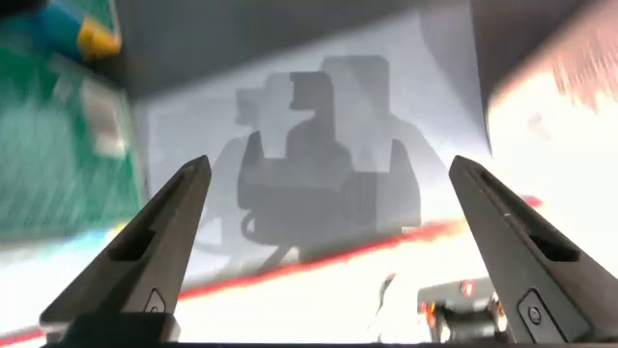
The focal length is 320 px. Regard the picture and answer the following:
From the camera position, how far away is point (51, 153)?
0.525 feet

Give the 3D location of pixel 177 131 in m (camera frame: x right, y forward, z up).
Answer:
(-0.097, 0.238, 0.036)

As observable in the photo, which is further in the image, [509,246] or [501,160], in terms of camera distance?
[501,160]

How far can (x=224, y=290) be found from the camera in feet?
0.70

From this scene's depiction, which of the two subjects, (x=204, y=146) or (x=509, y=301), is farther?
(x=204, y=146)

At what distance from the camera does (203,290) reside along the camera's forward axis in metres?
0.22

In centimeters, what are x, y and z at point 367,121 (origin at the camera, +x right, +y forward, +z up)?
(4.1, 21.8, 4.0)

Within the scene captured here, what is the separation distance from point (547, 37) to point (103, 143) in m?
0.29

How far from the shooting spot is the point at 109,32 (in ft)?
0.78

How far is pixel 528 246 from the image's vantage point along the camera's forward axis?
85mm

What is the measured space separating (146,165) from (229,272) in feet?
0.33

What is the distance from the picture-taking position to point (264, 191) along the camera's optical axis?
0.22 m

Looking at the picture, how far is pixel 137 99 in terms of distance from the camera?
0.25 metres

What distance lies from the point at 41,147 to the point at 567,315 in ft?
0.69

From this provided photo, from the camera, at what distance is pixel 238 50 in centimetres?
23.9

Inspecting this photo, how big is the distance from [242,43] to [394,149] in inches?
5.37

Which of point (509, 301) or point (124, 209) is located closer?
point (509, 301)

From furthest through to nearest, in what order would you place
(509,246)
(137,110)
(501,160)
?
1. (137,110)
2. (501,160)
3. (509,246)

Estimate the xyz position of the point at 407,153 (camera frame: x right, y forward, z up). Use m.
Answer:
(0.066, 0.210, 0.018)

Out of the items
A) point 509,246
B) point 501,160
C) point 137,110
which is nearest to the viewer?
point 509,246

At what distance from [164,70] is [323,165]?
0.14m

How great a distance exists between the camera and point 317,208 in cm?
21.4

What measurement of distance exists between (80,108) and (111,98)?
3.7 cm
